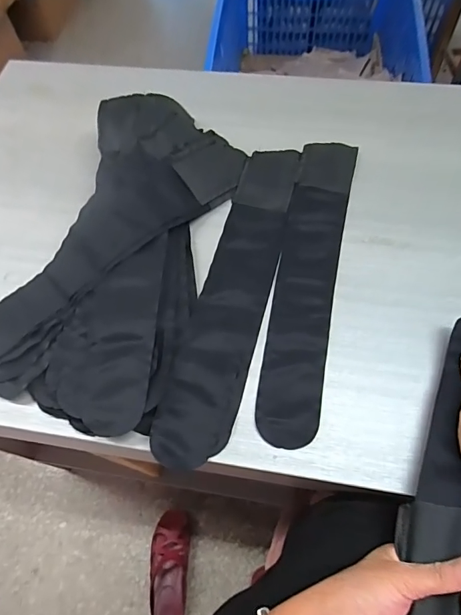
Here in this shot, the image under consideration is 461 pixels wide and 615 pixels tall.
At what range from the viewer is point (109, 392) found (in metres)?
0.430

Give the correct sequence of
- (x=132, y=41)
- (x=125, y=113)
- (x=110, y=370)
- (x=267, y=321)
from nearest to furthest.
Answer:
(x=110, y=370) < (x=267, y=321) < (x=125, y=113) < (x=132, y=41)

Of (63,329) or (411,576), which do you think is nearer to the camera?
(411,576)

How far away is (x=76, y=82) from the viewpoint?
2.221 feet

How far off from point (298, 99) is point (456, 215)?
0.998ft

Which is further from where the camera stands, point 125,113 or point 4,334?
point 125,113

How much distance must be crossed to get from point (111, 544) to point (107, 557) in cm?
2.9

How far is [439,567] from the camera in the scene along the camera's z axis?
33.3 centimetres

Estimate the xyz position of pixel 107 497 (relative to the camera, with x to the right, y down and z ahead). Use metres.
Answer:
(-0.317, 0.488, 1.091)

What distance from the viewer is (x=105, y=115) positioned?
1.814 ft

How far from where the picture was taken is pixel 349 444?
1.392 feet

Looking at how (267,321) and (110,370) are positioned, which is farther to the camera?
(267,321)

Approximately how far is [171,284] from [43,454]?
25.97 inches

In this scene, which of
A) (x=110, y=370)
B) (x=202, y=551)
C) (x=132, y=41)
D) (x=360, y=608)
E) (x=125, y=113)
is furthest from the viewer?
(x=132, y=41)

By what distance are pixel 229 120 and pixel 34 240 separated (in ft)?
1.125

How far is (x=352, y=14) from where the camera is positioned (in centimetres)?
166.2

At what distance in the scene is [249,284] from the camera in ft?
1.678

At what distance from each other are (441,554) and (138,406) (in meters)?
0.294

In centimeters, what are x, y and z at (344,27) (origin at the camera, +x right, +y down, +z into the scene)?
(45.6, -112.3, 169.7)

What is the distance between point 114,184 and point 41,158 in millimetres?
174

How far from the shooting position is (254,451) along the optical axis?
42.6cm

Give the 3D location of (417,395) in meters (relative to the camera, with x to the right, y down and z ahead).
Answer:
(0.195, 0.092, 0.441)

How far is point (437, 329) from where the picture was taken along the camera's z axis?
47.3cm
